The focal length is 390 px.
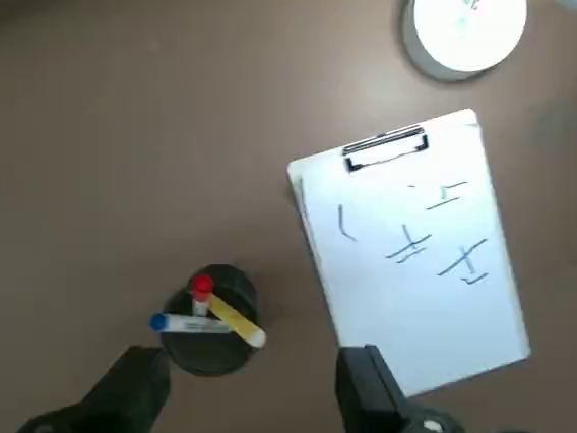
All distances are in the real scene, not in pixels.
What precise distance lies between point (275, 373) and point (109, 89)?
36.6 centimetres

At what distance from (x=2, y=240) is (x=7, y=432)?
22.2 centimetres

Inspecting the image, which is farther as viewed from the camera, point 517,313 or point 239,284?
point 517,313

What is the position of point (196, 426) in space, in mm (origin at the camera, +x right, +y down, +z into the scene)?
(-109, 248, 450)

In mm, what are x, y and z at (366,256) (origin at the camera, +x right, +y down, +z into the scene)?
(89, 46, 450)

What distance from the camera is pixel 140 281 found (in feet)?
1.42

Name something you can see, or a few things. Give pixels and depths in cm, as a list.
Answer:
- yellow pen (238, 322): 35.0 cm
- red-tipped pen (201, 287): 31.1 cm
- cup (207, 339): 36.9 cm
- blue pen (177, 324): 33.6 cm

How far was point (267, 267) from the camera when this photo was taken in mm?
444

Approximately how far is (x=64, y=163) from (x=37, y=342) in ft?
0.67

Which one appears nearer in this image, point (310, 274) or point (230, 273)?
point (230, 273)

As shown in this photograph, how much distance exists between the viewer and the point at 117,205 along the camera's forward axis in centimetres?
42.5

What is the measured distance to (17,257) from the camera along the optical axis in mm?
419

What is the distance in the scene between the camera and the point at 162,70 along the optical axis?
16.51 inches

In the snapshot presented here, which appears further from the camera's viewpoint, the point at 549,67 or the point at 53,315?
the point at 549,67

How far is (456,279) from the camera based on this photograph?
0.46 metres

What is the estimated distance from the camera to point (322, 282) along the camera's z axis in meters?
0.45

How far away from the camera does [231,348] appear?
0.37 metres

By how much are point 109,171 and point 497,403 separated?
1.758ft
